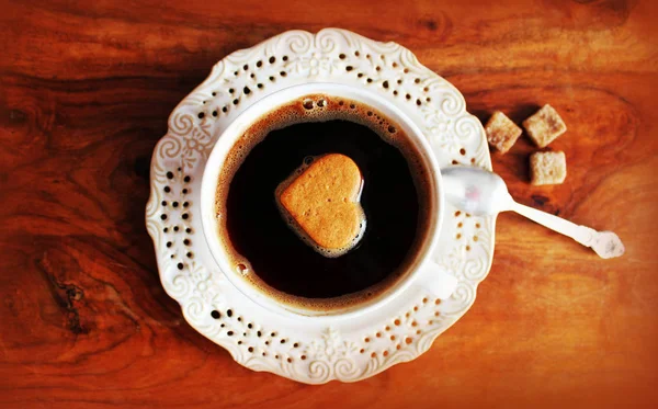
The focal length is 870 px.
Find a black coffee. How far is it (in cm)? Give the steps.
Position in the image: (378, 203)
Edges: (220, 236), (424, 168)
Size in pixels = sqrt((424 - 220)^2 + (236 - 168)^2) = 215 px
Physical size: about 9.2 cm
Depth = focal length * physical size / size in pixels = 870 * 9.2 / 215 = 37.2 cm
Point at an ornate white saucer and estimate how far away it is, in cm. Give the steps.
Position in the image: (258, 321)
Edges: (314, 35), (314, 381)
Size in pixels = 381 - 35 = 346 px
Physical size: about 14.9 cm
Depth = focal length * physical size / size in pixels = 870 * 14.9 / 346 = 37.5 cm
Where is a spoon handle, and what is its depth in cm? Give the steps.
Position in the image: (575, 231)
Edges: (512, 205), (623, 251)
Size in pixels = sqrt((623 - 512)^2 + (251 - 205)^2) = 120 px
Physical size: about 5.5 cm
Depth = focal length * physical size / size in pixels = 870 * 5.5 / 120 = 39.9 cm
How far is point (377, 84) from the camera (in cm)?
37.6
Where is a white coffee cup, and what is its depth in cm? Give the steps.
Position in the image: (392, 114)
Edges: (210, 156), (455, 281)
Size in pixels = sqrt((455 - 210)^2 + (281 - 156)^2) = 275 px
Physical size: about 11.2 cm
Depth = focal length * physical size / size in pixels = 870 * 11.2 / 275 = 35.4 cm
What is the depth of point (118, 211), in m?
0.394
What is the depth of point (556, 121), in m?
0.400
